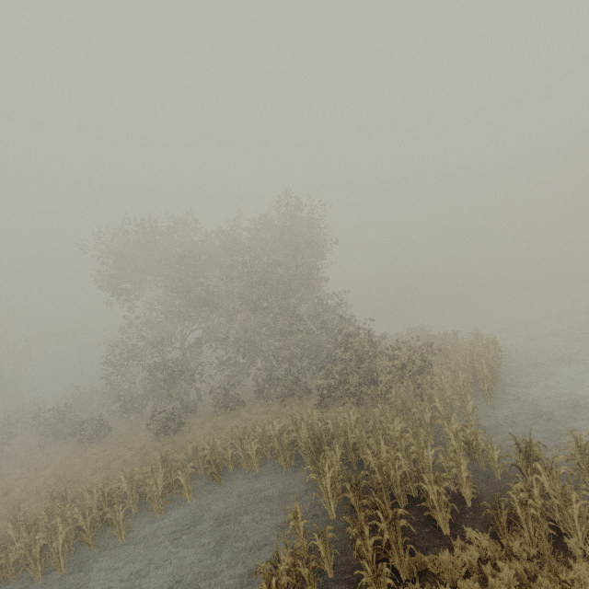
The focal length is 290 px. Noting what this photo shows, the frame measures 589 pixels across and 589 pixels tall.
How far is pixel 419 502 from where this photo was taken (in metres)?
9.29

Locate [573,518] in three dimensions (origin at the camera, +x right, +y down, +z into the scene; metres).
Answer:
(6.46, 5.19, 6.82)

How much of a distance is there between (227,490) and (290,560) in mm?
6271

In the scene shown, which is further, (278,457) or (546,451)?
(278,457)

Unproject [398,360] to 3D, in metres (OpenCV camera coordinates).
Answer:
(6.03, 3.83, 17.16)

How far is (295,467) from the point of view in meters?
13.1

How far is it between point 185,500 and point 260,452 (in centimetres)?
371

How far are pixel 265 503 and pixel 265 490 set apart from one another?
0.87 m

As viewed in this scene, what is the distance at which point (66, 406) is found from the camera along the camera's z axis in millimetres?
25844

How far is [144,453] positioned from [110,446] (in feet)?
16.6

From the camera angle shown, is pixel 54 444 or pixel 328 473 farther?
pixel 54 444

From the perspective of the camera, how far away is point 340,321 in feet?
81.4

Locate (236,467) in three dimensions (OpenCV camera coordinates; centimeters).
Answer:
(-281, 847, 1438)

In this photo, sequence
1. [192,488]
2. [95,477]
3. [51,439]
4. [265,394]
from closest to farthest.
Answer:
[192,488]
[95,477]
[265,394]
[51,439]

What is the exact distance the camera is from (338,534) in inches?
348

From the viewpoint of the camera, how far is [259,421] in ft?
63.9

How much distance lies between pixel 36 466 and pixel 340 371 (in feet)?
70.8

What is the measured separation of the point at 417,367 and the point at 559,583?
34.8 feet

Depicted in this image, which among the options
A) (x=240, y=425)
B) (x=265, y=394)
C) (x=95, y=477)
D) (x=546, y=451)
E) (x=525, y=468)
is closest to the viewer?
(x=525, y=468)

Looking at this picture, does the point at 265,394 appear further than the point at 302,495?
Yes

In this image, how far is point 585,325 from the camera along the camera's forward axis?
2427 cm

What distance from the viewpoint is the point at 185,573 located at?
8805 millimetres
